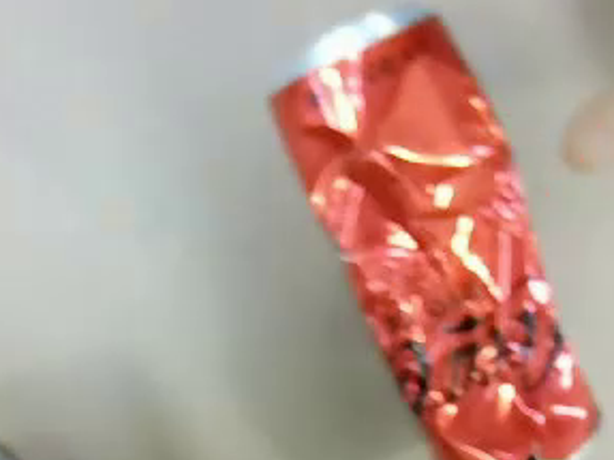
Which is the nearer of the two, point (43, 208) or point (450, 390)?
point (450, 390)

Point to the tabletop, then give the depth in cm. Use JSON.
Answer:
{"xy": [90, 180], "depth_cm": 22.2}

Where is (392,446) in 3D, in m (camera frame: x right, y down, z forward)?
(0.027, 0.066, 0.237)

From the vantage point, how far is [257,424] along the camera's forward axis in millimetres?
231

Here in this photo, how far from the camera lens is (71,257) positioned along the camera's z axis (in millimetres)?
222

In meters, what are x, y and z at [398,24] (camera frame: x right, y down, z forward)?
(0.023, -0.050, 0.186)

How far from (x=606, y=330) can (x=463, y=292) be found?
0.276ft

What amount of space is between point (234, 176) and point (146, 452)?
0.285 ft

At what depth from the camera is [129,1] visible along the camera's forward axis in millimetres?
222

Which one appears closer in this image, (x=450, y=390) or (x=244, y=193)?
(x=450, y=390)

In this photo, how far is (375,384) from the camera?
235mm

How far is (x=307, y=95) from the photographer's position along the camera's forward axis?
0.187 meters

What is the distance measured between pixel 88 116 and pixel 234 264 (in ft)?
0.199

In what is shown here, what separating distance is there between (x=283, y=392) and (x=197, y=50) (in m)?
0.105

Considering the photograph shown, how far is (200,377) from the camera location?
0.228 meters

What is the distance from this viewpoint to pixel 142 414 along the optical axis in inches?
8.90

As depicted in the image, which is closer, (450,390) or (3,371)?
(450,390)

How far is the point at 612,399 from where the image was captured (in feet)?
0.804
